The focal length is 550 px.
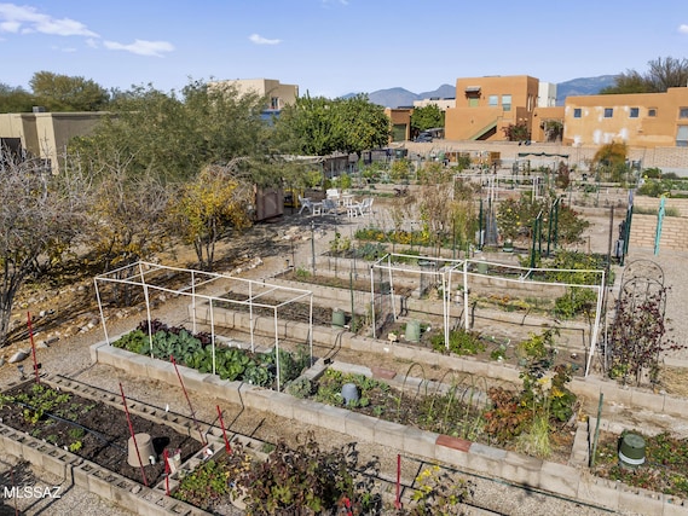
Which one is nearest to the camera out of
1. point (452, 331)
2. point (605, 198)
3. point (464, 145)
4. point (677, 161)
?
point (452, 331)

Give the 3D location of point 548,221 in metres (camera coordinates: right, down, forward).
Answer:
(6.48, -1.15, 17.44)

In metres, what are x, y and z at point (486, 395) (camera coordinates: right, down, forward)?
(2.26, 2.18, 8.70)

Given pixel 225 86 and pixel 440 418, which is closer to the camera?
pixel 440 418

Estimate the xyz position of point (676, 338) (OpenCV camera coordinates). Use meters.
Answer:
(6.66, 1.62, 11.02)

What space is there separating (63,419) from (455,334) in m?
6.77

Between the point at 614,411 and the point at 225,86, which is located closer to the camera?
the point at 614,411

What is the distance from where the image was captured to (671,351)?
34.3 ft

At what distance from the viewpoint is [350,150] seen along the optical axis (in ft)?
125

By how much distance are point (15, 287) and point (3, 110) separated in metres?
47.5

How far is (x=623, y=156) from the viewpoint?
111 feet

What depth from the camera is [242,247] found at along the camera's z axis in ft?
62.2

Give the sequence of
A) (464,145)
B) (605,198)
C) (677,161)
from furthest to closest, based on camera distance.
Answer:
(464,145) → (677,161) → (605,198)

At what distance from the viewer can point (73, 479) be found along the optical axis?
7191mm

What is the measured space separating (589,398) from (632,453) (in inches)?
77.8

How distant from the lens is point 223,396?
9142 millimetres

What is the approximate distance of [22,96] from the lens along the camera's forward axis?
183 feet

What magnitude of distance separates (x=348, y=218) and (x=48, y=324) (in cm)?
1289

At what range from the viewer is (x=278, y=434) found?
8161 millimetres

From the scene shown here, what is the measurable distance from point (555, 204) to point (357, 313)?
8.28 meters

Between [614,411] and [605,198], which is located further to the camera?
[605,198]

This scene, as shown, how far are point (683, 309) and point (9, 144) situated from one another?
37195mm

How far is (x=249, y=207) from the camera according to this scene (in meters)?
21.2
